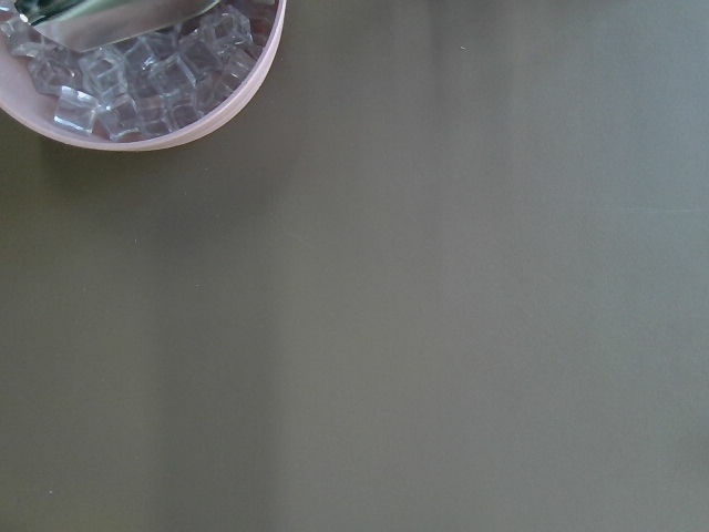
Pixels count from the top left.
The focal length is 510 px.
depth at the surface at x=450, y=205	38.7 centimetres.
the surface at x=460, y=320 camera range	38.6 centimetres.
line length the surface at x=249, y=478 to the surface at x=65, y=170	27.2 centimetres.
